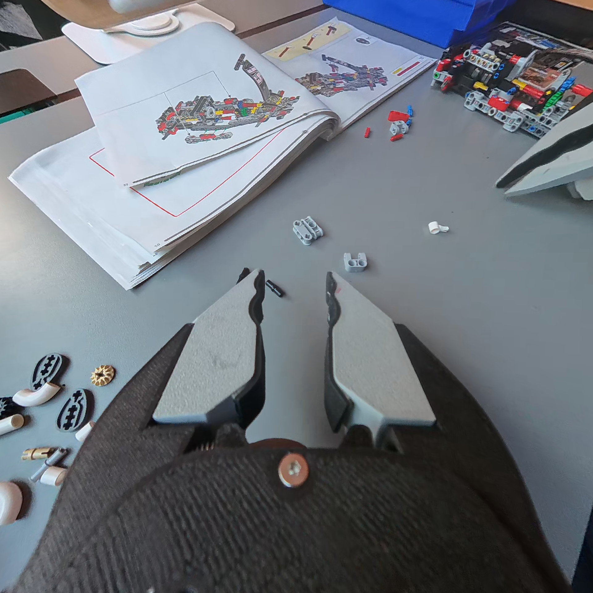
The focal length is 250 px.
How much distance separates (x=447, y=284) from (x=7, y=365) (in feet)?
1.022

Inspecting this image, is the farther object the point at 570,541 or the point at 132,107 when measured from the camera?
the point at 132,107

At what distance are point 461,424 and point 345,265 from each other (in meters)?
0.147

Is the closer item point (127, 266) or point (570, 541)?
point (570, 541)

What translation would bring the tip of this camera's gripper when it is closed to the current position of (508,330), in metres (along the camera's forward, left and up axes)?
(0.030, -0.155, -0.040)

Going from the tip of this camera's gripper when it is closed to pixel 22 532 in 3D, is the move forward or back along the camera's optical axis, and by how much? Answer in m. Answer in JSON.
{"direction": "back", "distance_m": 0.030}

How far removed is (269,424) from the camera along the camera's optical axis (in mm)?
149

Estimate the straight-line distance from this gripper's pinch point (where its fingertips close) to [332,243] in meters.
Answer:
0.076

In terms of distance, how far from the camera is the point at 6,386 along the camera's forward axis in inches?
6.01

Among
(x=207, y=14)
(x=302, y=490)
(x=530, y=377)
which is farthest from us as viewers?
(x=207, y=14)

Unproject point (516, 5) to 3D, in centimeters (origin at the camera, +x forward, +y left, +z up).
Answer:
(45.2, -40.0, 52.9)

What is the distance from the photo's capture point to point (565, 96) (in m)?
0.346

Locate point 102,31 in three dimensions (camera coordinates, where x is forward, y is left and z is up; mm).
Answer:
(374, 291, 399)

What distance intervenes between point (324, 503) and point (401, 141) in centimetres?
34.0

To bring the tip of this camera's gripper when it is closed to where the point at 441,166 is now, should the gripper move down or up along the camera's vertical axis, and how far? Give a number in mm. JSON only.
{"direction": "up", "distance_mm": 124}

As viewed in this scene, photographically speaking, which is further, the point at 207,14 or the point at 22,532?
the point at 207,14

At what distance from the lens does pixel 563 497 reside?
13.8 cm

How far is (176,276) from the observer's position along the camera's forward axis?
0.193m

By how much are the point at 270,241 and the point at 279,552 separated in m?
0.194

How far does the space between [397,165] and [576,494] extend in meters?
0.283

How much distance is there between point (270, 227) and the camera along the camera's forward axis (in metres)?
0.220

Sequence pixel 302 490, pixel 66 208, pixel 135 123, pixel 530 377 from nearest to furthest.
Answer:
pixel 302 490
pixel 530 377
pixel 66 208
pixel 135 123

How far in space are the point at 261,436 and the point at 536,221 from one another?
0.990ft

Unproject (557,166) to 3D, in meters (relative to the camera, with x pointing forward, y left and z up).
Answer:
(0.211, -0.221, 0.110)

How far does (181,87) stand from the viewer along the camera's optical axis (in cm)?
27.8

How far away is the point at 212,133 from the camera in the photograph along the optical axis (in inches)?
10.07

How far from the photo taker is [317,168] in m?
0.258
